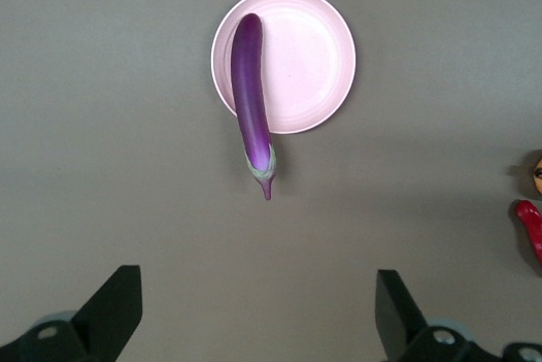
(1) Side offset from my fingertips to the pink plate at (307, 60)? I need it in m.
Solution: 0.042 right
(2) Which ways, and how much each, should the gripper shift so its fingertips land on the long glossy purple eggplant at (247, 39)? I need it in m.
Solution: 0.038 left / 0.163 up / 0.372 forward
(3) Quick check: fingertips to the pink plate, along the approach axis, how far? I need it in m.
Solution: 0.415
